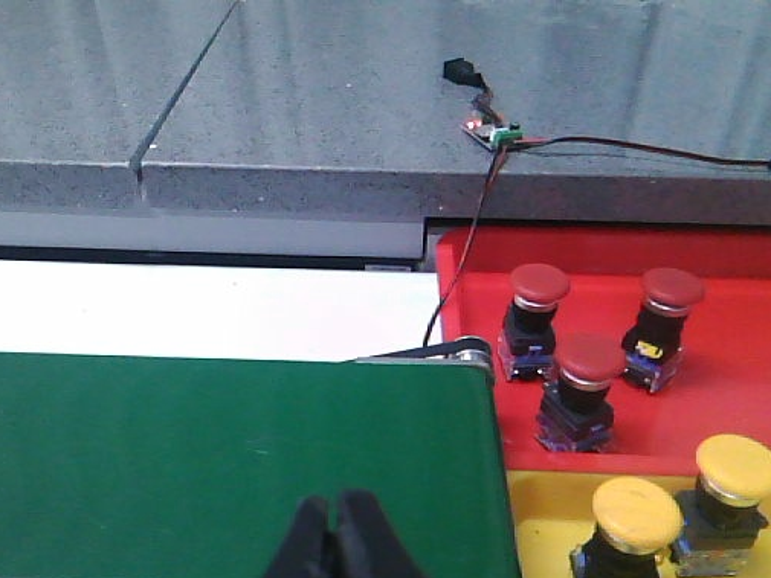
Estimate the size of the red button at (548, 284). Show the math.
Actual size ≈ 3.4 cm
Edges: (512, 284), (568, 284)
Size in the image = 568 − 512 = 56 px
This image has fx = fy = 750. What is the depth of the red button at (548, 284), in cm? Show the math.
Distance from the camera = focal length × actual size / size in the image = 750 × 3.4 / 56 = 45.5 cm
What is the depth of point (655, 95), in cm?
65.4
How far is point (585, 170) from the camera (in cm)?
54.7
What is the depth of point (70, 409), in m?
0.402
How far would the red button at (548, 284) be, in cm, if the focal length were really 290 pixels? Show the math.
Distance from the camera = focal length × actual size / size in the image = 290 × 3.4 / 56 = 17.6 cm
